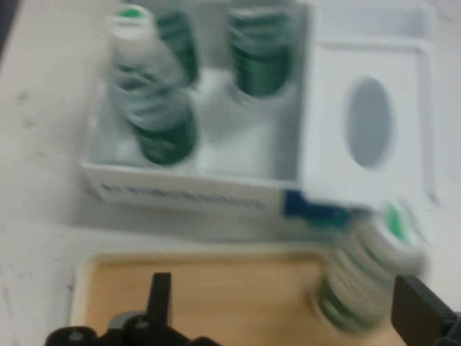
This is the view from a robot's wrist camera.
> Determine whether the bottle at (153,103) is wider than 100mm. Reply YES or NO.
NO
> how far is it the bottle at (153,103) to the wooden tray at (242,297)
181mm
